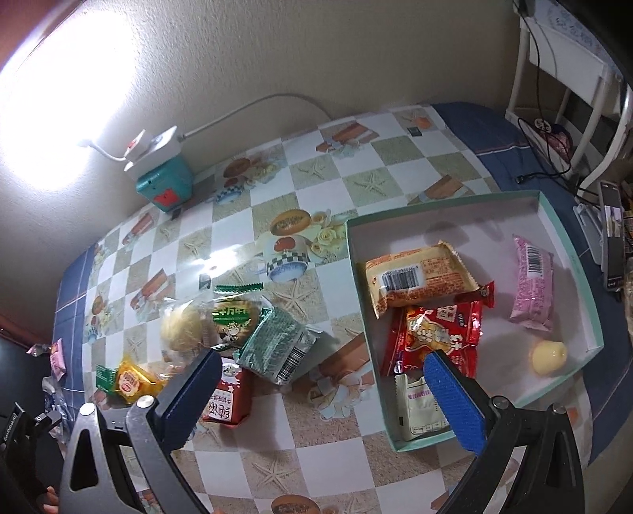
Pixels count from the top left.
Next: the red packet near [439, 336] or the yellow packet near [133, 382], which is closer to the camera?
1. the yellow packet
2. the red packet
2
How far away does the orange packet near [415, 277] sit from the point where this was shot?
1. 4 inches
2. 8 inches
2
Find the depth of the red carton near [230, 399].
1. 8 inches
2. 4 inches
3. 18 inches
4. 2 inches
1
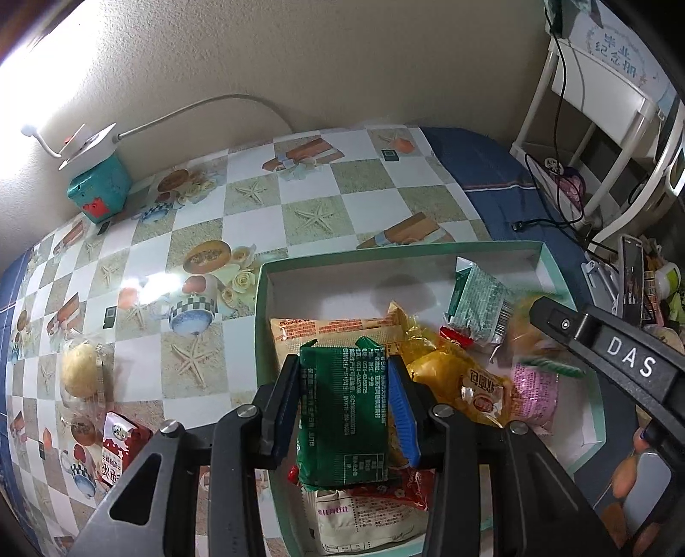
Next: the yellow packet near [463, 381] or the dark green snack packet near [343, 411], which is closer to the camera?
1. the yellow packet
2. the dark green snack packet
2
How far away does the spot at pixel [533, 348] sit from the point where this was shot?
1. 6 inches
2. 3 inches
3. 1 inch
1
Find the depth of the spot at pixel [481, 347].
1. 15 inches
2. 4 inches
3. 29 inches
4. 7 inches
4
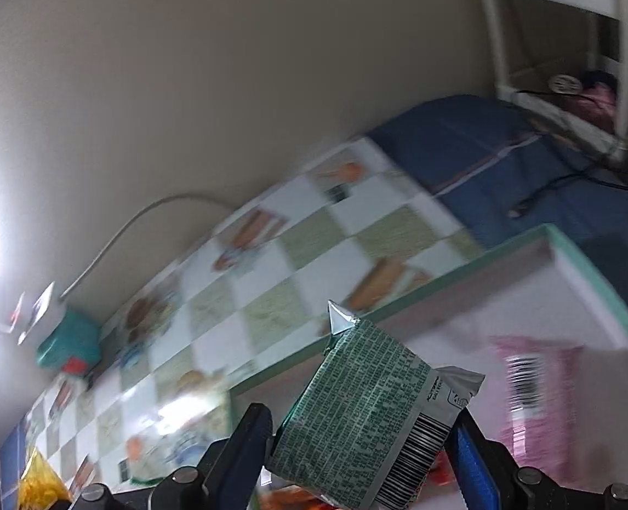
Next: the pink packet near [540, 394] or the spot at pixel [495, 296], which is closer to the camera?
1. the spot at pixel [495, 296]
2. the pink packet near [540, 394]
2
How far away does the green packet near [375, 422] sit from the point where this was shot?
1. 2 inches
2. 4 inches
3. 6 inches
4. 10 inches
2
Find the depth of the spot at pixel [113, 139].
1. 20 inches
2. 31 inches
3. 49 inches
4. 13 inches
4
